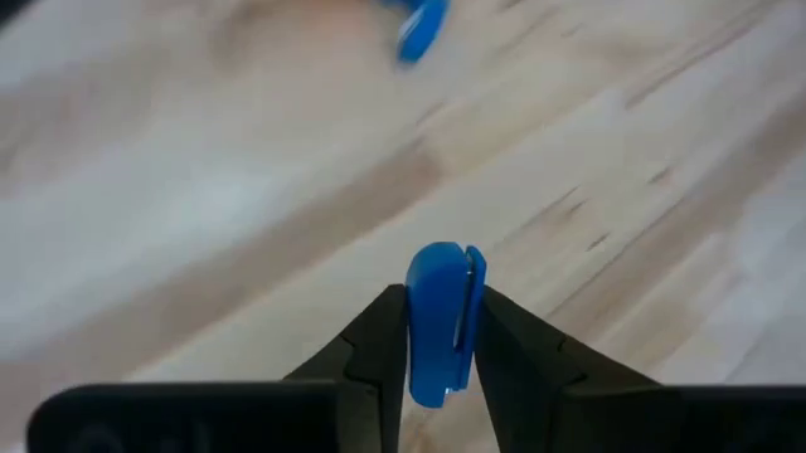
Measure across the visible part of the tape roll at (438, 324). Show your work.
True span ≈ 4.1 cm
Opposite edges: (445, 242), (445, 395)
Span in the image = 395 - 242 = 153 px
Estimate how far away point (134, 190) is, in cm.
17.9
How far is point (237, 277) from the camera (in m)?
0.189
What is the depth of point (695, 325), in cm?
28.1
